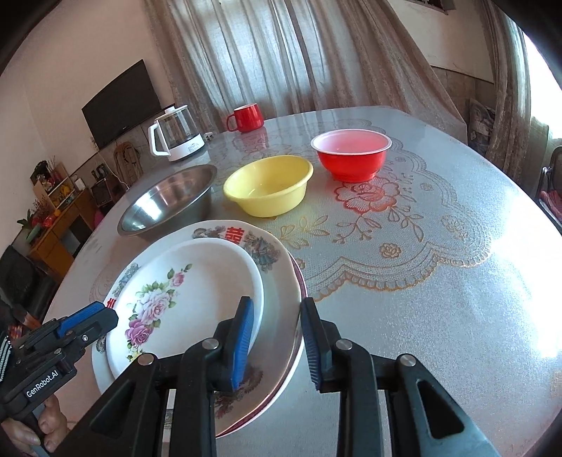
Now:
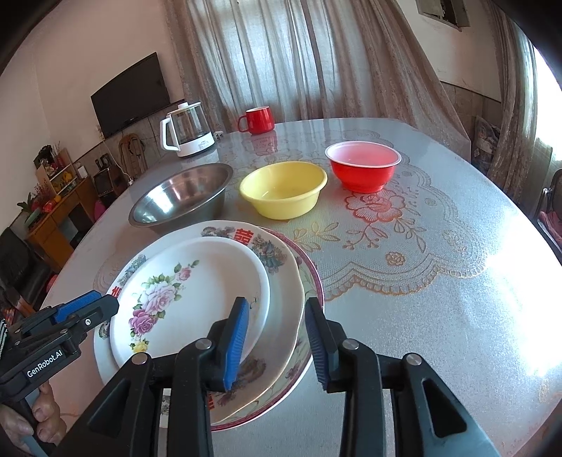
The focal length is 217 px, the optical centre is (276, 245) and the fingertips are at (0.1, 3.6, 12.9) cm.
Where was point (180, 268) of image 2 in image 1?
[173, 273]
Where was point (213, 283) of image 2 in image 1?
[207, 287]
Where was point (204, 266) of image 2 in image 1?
[197, 270]
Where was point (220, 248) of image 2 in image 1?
[212, 249]
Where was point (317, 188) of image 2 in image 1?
[302, 181]
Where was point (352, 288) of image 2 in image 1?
[343, 286]
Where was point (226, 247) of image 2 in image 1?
[217, 248]
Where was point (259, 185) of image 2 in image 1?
[244, 183]
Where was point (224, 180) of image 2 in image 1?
[208, 181]
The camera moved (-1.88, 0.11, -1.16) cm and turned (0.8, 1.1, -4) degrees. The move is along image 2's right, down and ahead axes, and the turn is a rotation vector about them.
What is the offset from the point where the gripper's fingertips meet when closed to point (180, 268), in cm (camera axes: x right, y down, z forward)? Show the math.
Match in image 1: (173, 273)
Lens distortion: too large to triangulate
Depth by eye ~ 20.9 cm
Right of the camera ~ -9.9 cm
Down from the camera ~ 2.3 cm
From the fingertips = (right, down, depth) - fingertips = (-9.9, 2.3, 20.9) - (0.1, 3.6, 12.9) = (-10.0, -1.3, 8.0) cm
Between the fingers? no
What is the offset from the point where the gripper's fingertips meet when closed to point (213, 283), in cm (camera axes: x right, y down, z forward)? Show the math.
Match in image 1: (207, 287)
Lens distortion: too large to triangulate
Depth by eye ~ 19.1 cm
Right of the camera ~ -5.7 cm
Down from the camera ~ 3.5 cm
From the fingertips = (right, down, depth) - fingertips = (-5.7, 3.5, 19.1) - (0.1, 3.6, 12.9) = (-5.8, -0.1, 6.2) cm
Between the fingers? no
